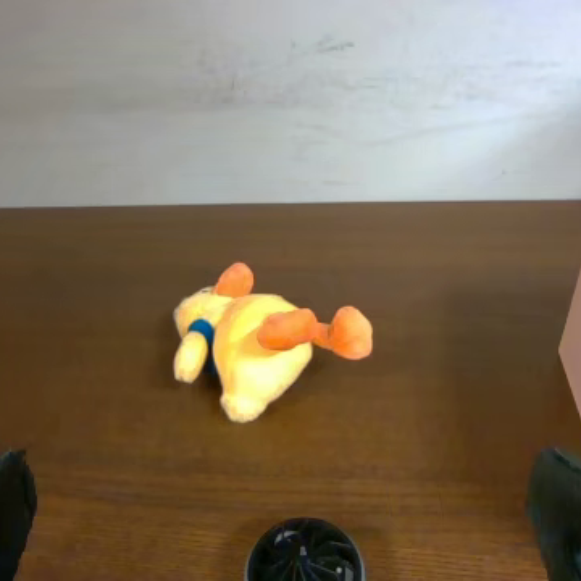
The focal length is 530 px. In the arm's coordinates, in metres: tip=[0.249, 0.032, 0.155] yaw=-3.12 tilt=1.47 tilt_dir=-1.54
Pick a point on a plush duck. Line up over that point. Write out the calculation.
Plush duck: pixel (252, 342)
Spot straight below the gripper: below the image
Offset right in the image ≈ -0.028 m
Offset up in the image ≈ 0.192 m
Image right, in the arm's axes = (cos(yaw), sin(yaw)) = (cos(-3.12), sin(-3.12)) = (-1.000, -0.022)
Image up, in the arm's axes = (-sin(yaw), cos(yaw)) = (0.022, -1.000)
Move = offset right · image right + offset up · image up = -0.028 · (-1.000, -0.022) + 0.192 · (0.022, -1.000) = (0.032, -0.191) m
Target = tip + move = (0.249, 0.032) + (0.032, -0.191) = (0.281, -0.159) m
Distance to move = √(0.032² + (-0.191)²) = 0.194 m
Lined up before moving (within 0.02 m)? 0.194 ≥ 0.02, so no
